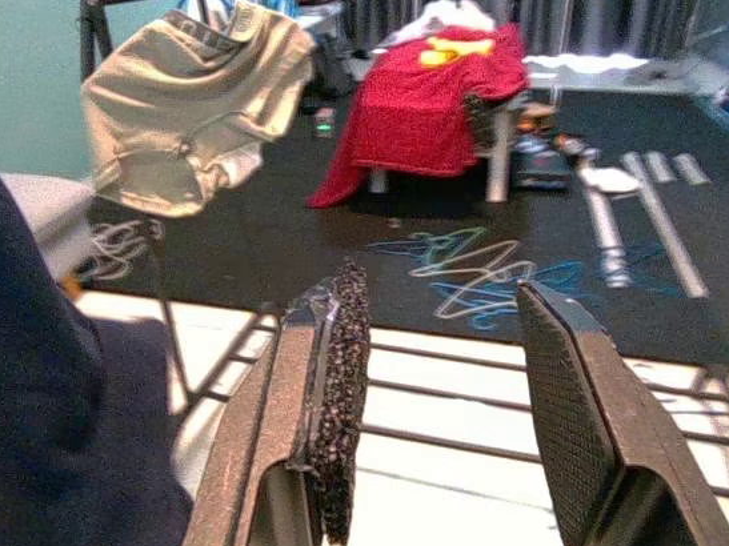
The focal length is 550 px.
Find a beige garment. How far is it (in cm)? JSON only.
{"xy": [193, 100], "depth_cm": 67.0}
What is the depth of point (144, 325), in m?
0.26
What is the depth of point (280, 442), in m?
0.07
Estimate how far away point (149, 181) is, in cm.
67.0
